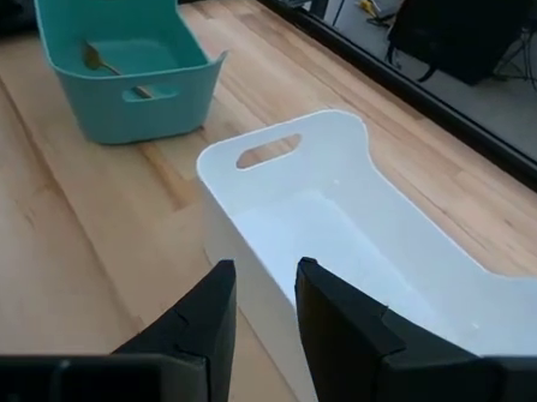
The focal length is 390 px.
depth from camera, the teal bin located at 127,61 vs the white rectangular plastic bin located at 393,265: farther
Horizontal move in the image needed to bring the teal bin located at 127,61 to the white rectangular plastic bin located at 393,265: right.
The way the white rectangular plastic bin located at 393,265 must go, vertically in the frame, to land at the teal bin located at 127,61 is up.
